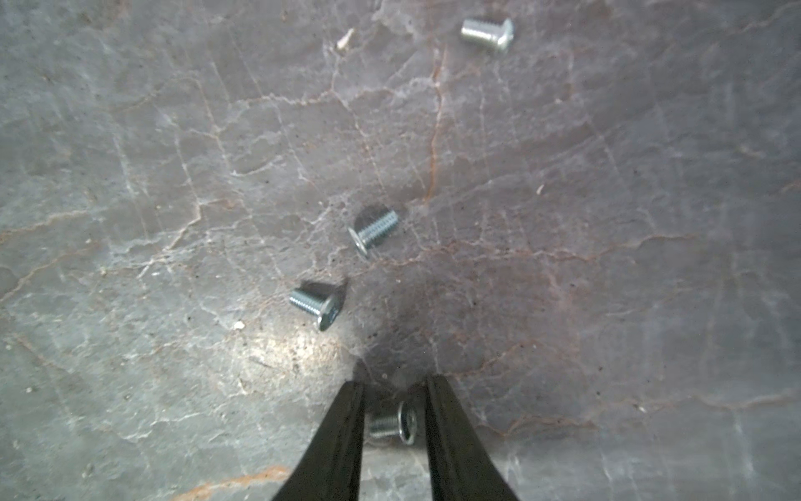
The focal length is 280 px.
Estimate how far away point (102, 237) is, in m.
0.099
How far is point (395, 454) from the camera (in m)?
0.102
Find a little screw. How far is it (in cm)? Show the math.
Position in the image: (399, 423)
Endpoints: (373, 417), (417, 425)
Apparent span = √((417 - 373)² + (425 - 417)²) = 45 px
Real span ≈ 1.6 cm
Depth = focal length · real span / apparent span = 280 · 1.6 / 45 = 10.0 cm
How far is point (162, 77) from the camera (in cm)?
9.1
